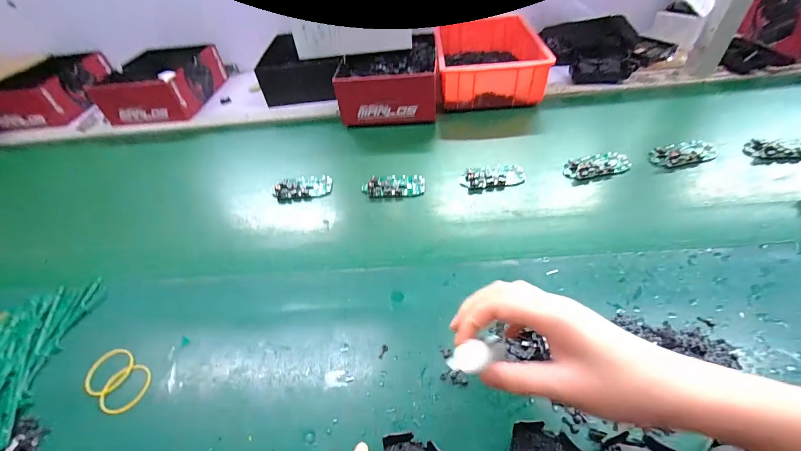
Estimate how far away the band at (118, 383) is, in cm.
35.6
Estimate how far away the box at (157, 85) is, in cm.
80.4
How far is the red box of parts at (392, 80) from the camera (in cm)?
70.8
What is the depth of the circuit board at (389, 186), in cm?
53.9
